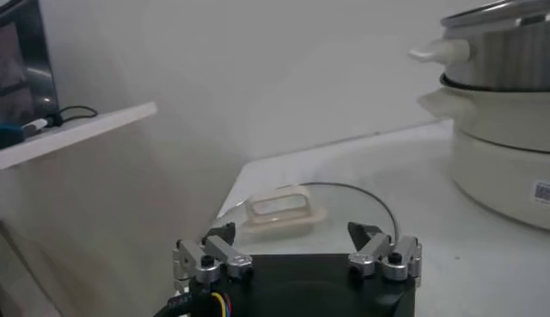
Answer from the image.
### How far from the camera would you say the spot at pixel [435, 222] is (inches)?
13 in

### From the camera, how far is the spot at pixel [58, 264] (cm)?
90 cm

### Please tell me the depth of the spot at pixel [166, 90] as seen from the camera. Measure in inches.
26 in

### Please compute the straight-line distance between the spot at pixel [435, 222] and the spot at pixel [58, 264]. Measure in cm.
108 cm

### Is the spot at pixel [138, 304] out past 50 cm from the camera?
yes

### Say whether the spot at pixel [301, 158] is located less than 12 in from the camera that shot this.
no

